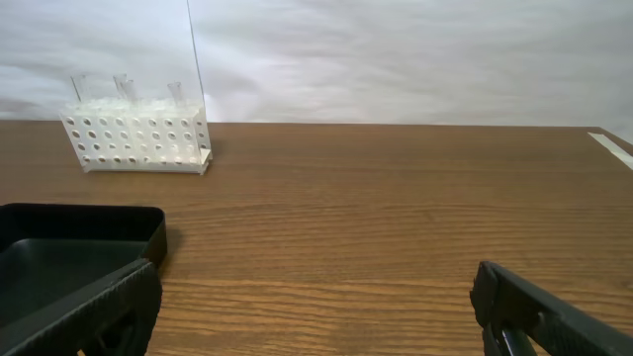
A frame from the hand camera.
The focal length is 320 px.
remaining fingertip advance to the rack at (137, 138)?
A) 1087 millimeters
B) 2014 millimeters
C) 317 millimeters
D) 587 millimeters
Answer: C)
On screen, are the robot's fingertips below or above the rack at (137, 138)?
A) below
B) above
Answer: A)
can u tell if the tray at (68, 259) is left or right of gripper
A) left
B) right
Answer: A)
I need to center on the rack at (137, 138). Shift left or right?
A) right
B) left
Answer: B)
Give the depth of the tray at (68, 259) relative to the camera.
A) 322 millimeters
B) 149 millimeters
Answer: A)
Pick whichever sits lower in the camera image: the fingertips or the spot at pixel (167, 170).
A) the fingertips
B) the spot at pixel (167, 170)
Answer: A)
